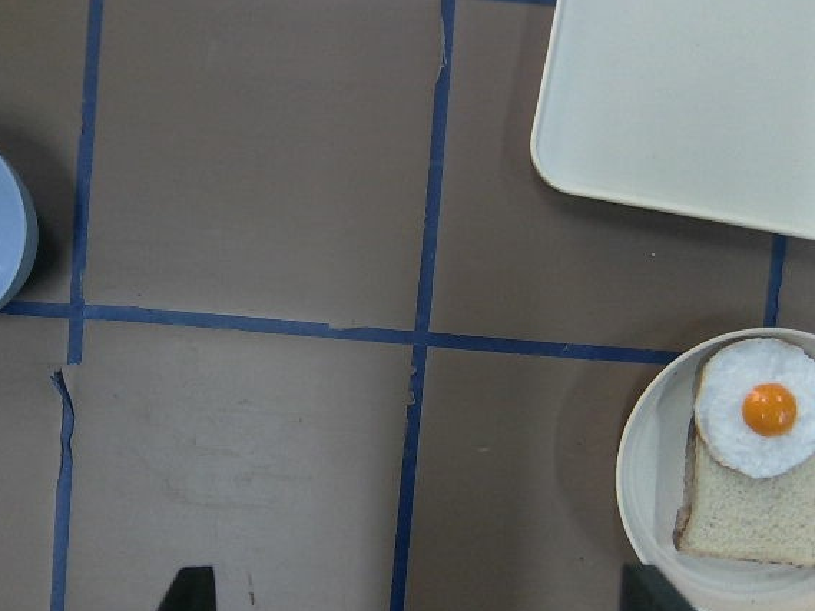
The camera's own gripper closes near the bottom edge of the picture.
To line the gripper up with the plate seen at [734, 591], it should move 9.5 inches right and 5.7 inches down.
Along the camera's viewing axis, the bread is 17.5 inches out.
To be level with the plate seen at [734, 591], the gripper must still advance 11.1 inches.
Measured against the claw, the bread lies right.
The lateral shift required before the jaws line up with the fried egg is 9.5 inches right.
Ignoring sideways offset, the fried egg is ahead of the fingertips along the gripper's axis by 10.7 inches.
